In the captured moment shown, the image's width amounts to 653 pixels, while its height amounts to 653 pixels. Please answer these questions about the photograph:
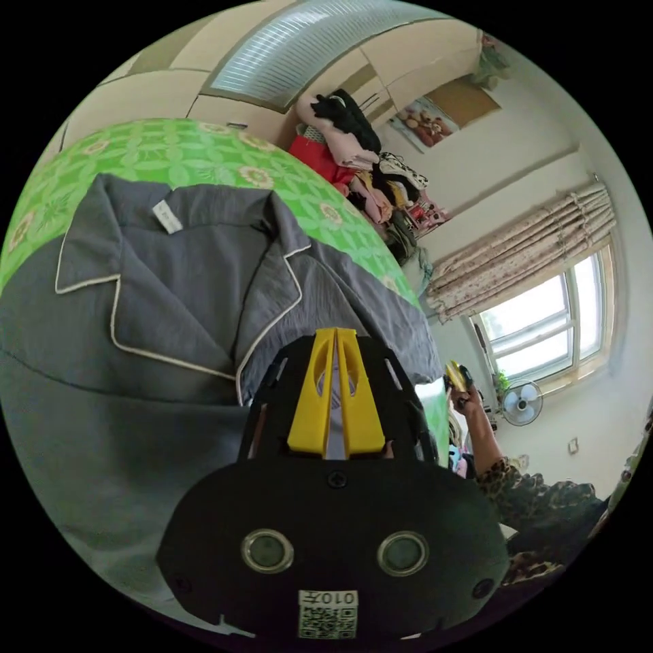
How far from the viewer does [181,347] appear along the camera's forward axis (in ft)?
0.401

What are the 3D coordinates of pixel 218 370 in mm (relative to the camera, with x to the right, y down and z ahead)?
(-89, 29, 137)

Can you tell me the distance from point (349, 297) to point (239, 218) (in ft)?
0.611

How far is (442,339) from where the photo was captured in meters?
1.898

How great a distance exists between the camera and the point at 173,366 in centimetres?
11.3

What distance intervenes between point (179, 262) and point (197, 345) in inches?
3.36

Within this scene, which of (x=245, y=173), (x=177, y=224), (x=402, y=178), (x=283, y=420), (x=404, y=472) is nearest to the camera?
(x=404, y=472)

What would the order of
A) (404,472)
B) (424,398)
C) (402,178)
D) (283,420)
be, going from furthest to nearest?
1. (402,178)
2. (424,398)
3. (283,420)
4. (404,472)

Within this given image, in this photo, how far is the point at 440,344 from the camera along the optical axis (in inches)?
76.82

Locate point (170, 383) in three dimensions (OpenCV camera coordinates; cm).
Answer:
(-11.5, 3.6, 10.7)

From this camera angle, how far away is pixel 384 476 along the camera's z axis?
46mm

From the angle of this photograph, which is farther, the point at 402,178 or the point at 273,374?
the point at 402,178

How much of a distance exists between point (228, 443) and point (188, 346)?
0.264ft

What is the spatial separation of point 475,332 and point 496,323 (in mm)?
425

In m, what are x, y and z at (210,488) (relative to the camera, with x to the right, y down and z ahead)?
(-0.037, 0.048, 0.041)

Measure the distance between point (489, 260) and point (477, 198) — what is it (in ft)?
1.829

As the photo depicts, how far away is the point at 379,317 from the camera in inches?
12.76

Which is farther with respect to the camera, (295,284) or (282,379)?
(295,284)

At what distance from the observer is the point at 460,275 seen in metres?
1.360

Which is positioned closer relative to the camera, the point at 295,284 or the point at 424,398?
the point at 295,284

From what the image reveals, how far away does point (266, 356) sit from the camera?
16.9 cm

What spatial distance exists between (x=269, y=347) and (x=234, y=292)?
0.213ft

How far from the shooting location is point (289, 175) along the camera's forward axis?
1.127 feet
